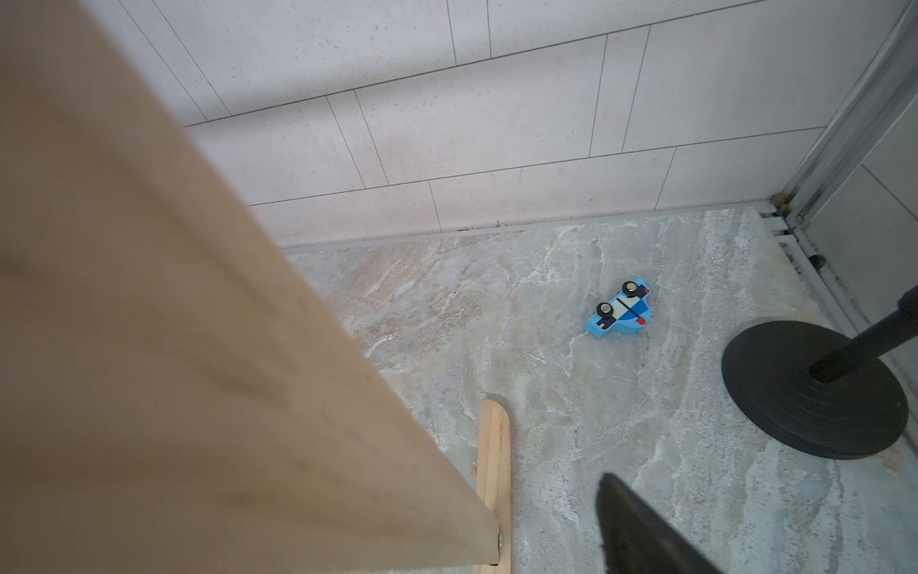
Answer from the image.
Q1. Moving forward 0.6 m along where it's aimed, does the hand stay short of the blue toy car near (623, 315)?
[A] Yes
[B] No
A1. [B]

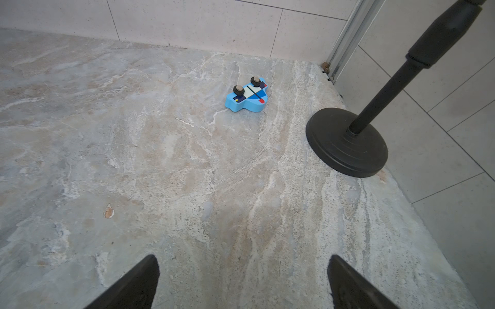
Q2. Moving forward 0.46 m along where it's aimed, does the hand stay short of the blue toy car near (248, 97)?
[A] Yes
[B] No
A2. [B]

